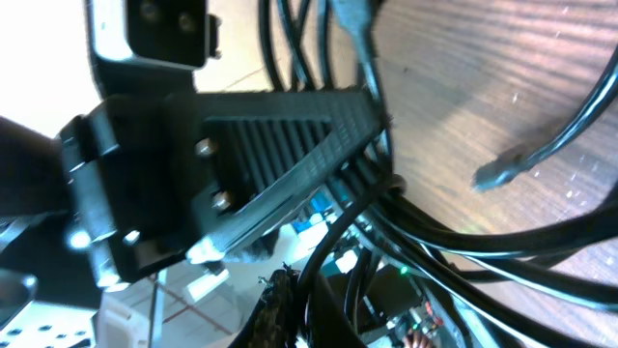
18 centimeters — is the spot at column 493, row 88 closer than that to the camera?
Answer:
Yes.
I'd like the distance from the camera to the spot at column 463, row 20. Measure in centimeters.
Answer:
11.4 centimeters.
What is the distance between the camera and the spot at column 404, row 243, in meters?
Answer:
0.110 meters.
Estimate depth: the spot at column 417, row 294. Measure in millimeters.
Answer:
402 millimeters.
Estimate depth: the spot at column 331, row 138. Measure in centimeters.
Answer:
10.4 centimeters.
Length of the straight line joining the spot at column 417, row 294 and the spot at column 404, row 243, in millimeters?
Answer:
339 millimeters.
